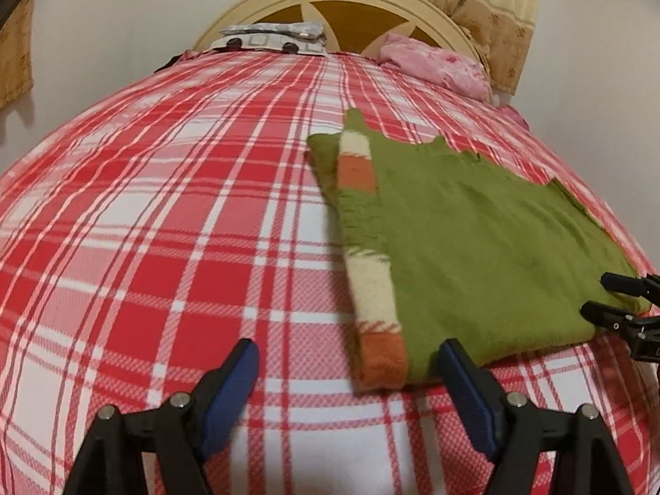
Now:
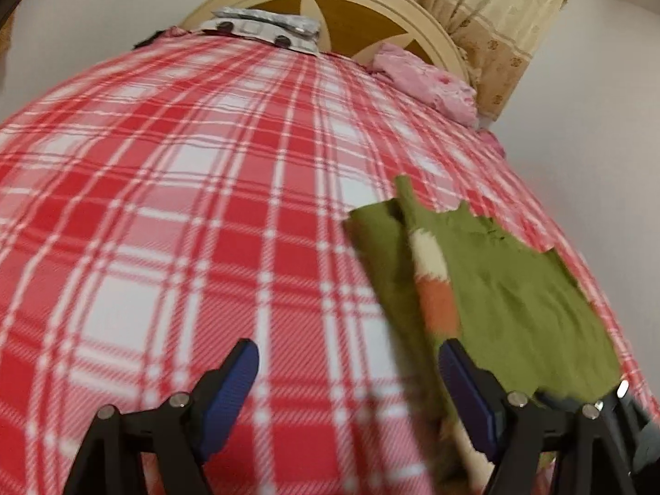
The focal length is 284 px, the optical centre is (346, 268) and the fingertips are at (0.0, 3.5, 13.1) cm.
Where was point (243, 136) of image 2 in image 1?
[234, 112]
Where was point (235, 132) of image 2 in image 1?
[229, 110]
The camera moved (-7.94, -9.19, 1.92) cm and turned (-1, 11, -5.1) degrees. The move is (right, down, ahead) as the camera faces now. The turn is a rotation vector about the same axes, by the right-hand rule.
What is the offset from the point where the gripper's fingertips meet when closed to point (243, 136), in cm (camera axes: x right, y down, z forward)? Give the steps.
Same point in image 1: (234, 112)
Lens distortion: too large to triangulate
Estimated depth ≈ 27.0 cm
Right of the camera ≈ -11.2 cm
Down from the camera ≈ -14.4 cm
From the fingertips = (right, down, depth) - fingertips = (-11.2, -14.4, 27.0) - (0.0, 3.5, 13.1) = (-11.2, -17.9, 13.9) cm
Would the fingertips close on that exact spot? no
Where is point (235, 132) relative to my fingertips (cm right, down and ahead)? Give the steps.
Same point in image 1: (229, 110)
Lens distortion: too large to triangulate
Estimated depth ≈ 27.0 cm
Right of the camera ≈ -12.3 cm
Down from the camera ≈ -15.0 cm
From the fingertips = (right, down, depth) - fingertips = (-12.3, -15.0, 27.0) - (0.0, 3.5, 13.1) = (-12.3, -18.5, 13.9) cm
Would the fingertips close on that exact spot? no
